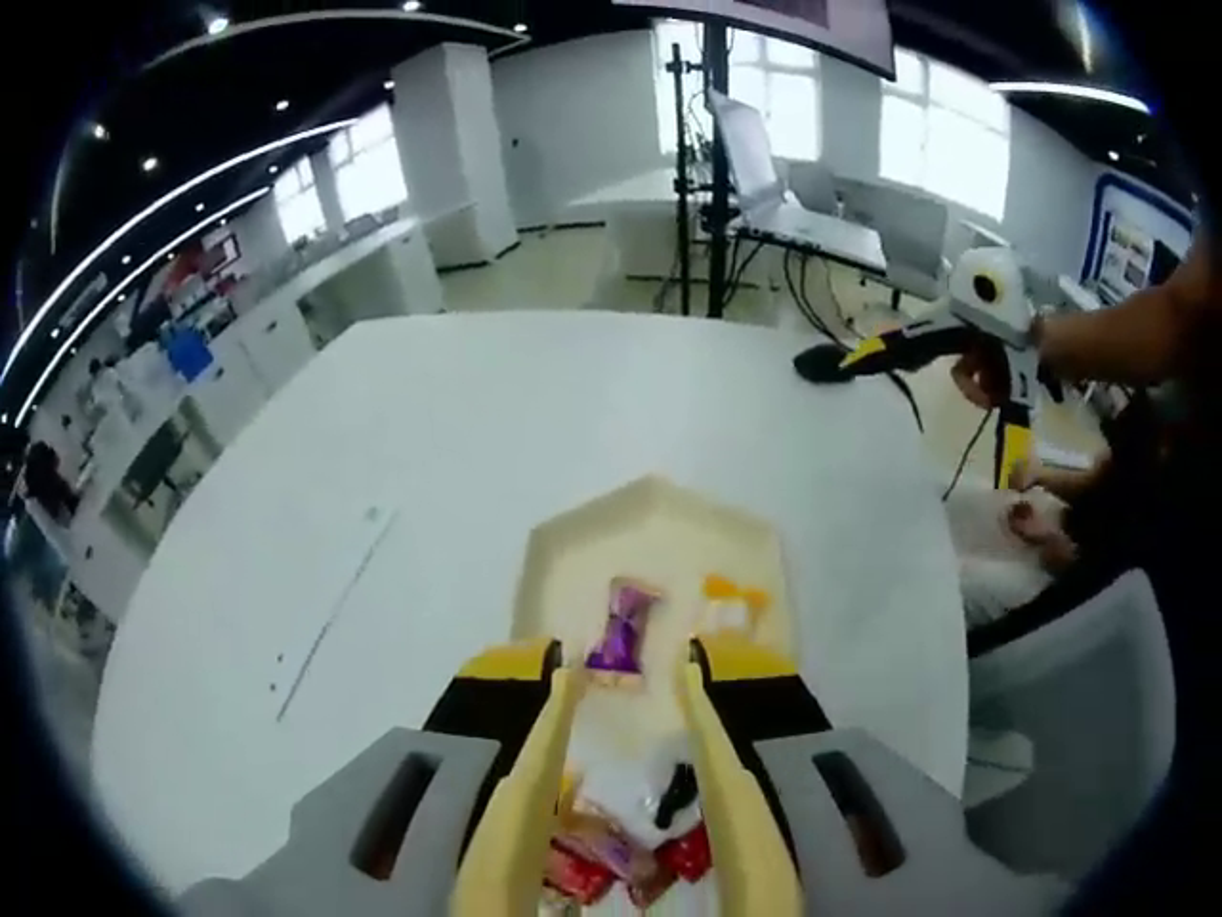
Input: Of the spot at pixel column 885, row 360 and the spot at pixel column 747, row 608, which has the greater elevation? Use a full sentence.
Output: The one that's higher is the spot at pixel column 885, row 360.
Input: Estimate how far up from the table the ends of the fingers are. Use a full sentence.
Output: To bring its tips level with the table, the hand must descend 0.168m.
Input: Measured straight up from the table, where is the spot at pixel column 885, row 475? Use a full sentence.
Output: Relative to the table, the height of the spot at pixel column 885, row 475 is 0.000m.
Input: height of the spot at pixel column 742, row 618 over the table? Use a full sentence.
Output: The spot at pixel column 742, row 618 is 0.022m above the table.
